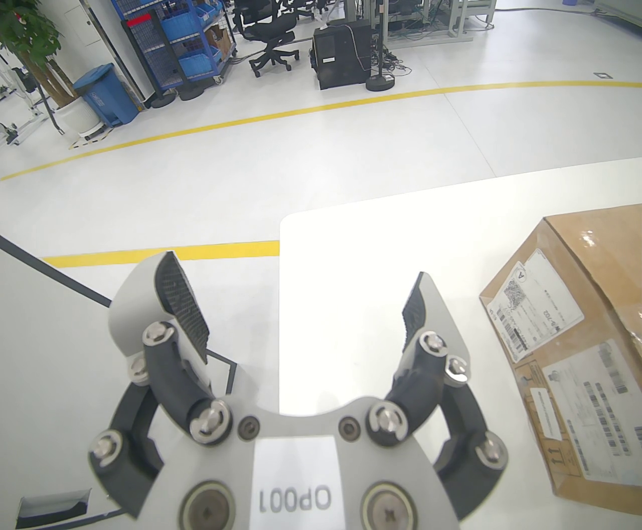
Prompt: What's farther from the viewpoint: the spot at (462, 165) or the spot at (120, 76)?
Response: I'd go with the spot at (120, 76).

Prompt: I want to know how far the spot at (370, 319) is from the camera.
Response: Close to 1.2 feet.

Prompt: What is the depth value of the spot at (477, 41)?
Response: The depth is 7.6 feet.

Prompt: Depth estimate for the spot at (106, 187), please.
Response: I'd estimate 6.3 feet.

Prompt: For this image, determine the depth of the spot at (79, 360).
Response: I'd estimate 1.2 feet.

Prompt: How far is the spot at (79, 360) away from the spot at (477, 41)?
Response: Estimated: 12.6 feet.

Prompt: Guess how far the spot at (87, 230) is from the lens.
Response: Roughly 5.3 feet.

